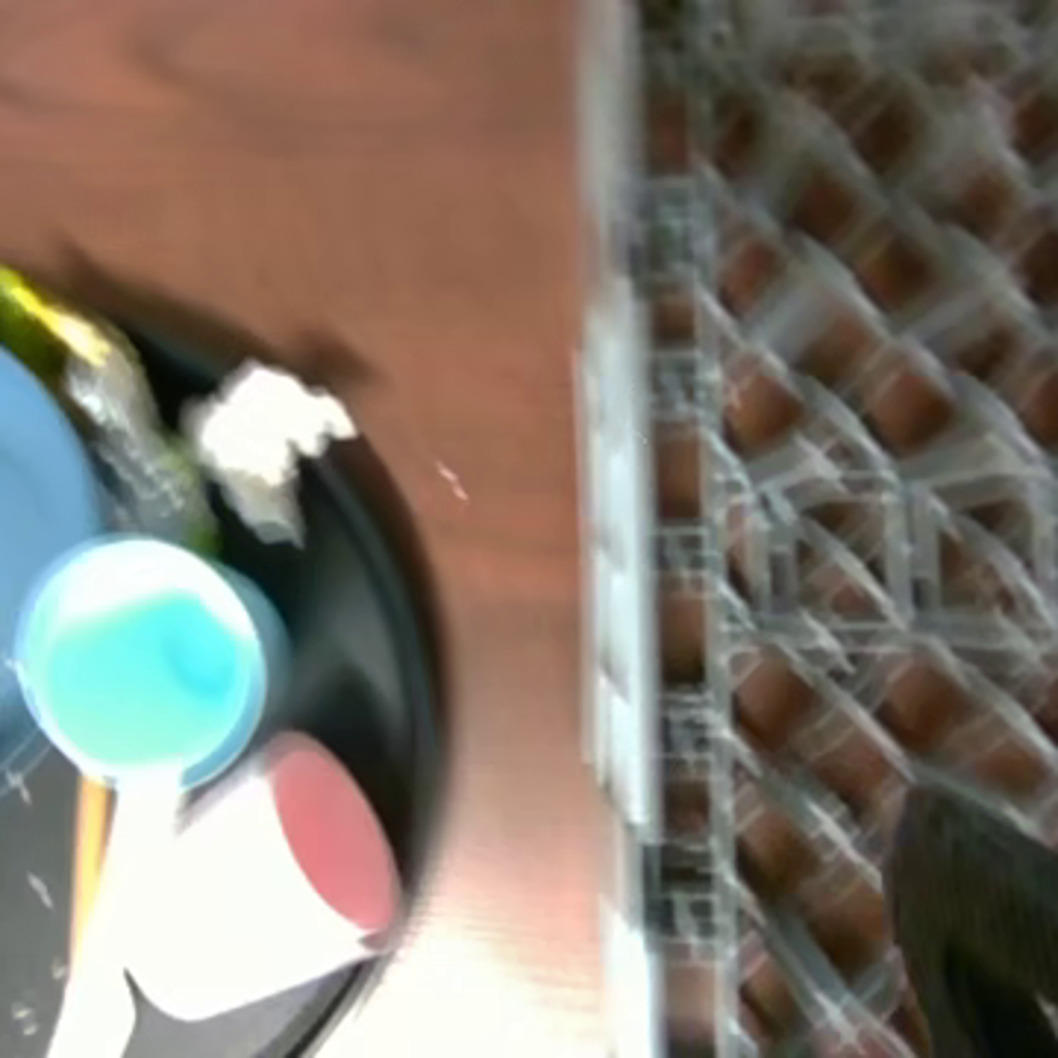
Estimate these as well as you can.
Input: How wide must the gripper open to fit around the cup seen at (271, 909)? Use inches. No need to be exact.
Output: Approximately 3 inches.
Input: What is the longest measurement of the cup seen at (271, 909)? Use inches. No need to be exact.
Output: Roughly 4 inches at its longest.
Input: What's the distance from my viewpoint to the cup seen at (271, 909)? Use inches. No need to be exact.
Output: It's 12 inches away.
